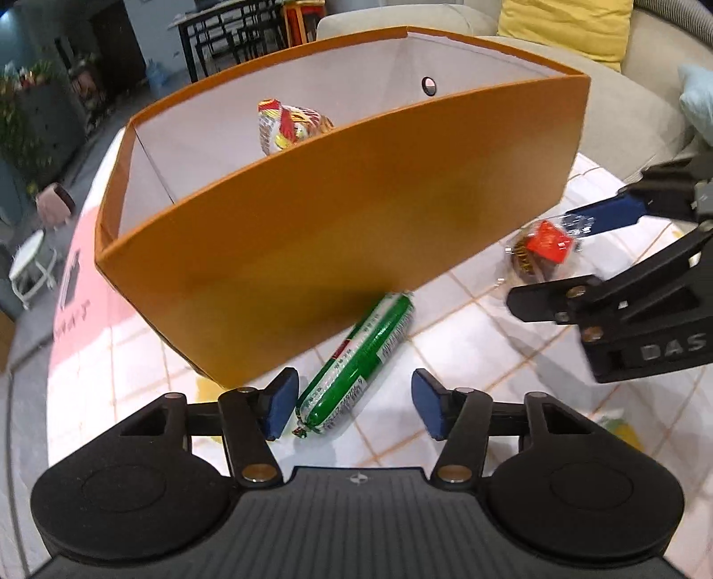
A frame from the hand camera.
> Is it false that the orange box seen at column 338, row 240 is bigger than the green sausage pack in real life?
A. yes
B. no
B
> Which would less easily pass through a narrow gap, the green sausage pack or the orange box seen at column 338, row 240?
A. the green sausage pack
B. the orange box
B
